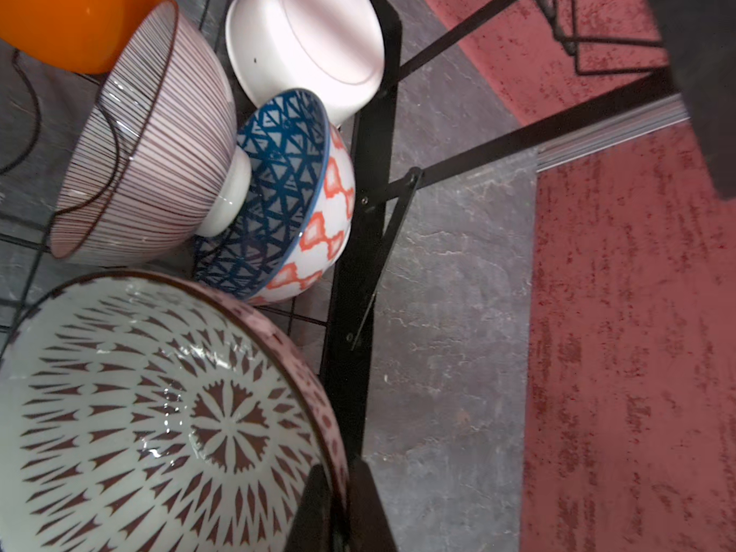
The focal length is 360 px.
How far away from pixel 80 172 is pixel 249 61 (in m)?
0.119

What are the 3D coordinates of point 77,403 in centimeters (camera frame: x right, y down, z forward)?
(-10.0, 4.1, 11.4)

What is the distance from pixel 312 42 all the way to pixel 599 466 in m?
0.557

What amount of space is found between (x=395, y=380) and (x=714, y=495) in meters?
0.366

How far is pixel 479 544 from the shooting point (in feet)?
1.325

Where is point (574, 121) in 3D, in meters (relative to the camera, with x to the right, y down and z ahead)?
(0.094, -0.067, 0.179)

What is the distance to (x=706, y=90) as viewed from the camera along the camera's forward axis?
3.97 inches

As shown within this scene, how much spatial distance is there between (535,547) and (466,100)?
0.569 metres

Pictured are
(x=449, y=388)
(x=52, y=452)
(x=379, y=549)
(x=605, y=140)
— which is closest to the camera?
(x=379, y=549)

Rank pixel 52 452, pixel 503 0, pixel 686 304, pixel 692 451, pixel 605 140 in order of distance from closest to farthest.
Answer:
pixel 52 452 < pixel 503 0 < pixel 692 451 < pixel 686 304 < pixel 605 140

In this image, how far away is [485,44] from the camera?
0.548m

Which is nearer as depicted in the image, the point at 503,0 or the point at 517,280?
the point at 503,0

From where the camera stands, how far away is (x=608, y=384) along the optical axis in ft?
1.703

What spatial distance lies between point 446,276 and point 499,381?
0.153m

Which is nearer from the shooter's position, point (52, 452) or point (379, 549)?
point (379, 549)

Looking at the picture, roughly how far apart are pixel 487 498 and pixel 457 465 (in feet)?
0.232

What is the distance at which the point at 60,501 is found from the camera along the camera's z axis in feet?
0.362

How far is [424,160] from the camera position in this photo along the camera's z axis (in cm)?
42.7

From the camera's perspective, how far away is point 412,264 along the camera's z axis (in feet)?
1.273

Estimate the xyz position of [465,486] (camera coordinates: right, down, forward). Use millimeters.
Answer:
(102, 212, 400)

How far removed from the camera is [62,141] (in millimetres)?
186

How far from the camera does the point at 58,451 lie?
111 millimetres

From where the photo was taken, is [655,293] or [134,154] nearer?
[134,154]
